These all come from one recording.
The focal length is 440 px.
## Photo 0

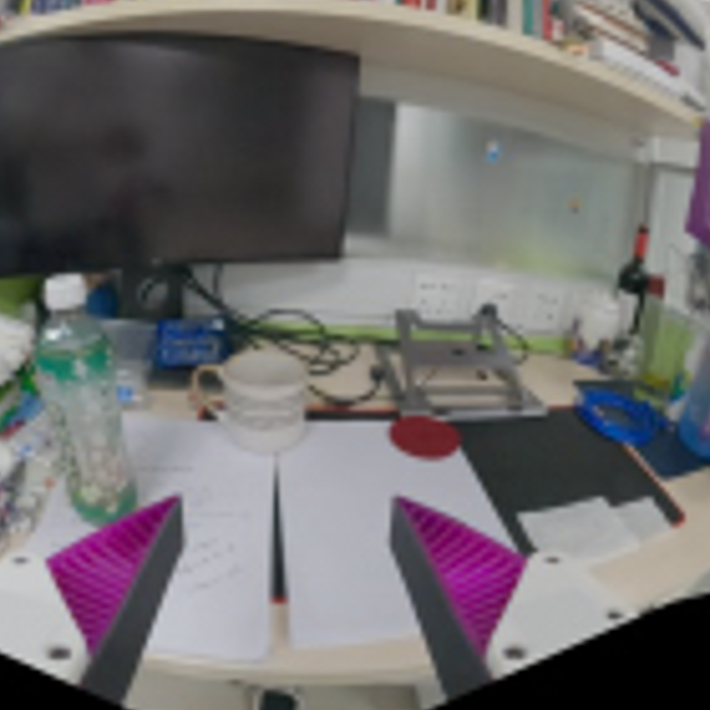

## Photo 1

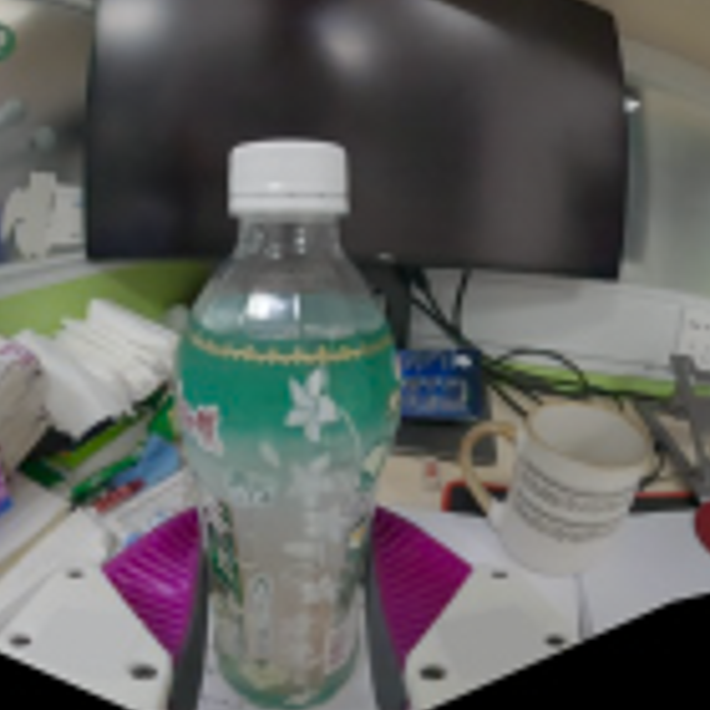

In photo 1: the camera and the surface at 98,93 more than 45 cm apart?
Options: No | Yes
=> No
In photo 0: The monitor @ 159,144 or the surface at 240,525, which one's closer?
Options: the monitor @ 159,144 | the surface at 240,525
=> the surface at 240,525
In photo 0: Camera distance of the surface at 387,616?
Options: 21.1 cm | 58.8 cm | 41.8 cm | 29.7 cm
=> 29.7 cm
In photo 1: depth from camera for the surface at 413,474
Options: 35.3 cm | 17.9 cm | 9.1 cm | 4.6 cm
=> 35.3 cm
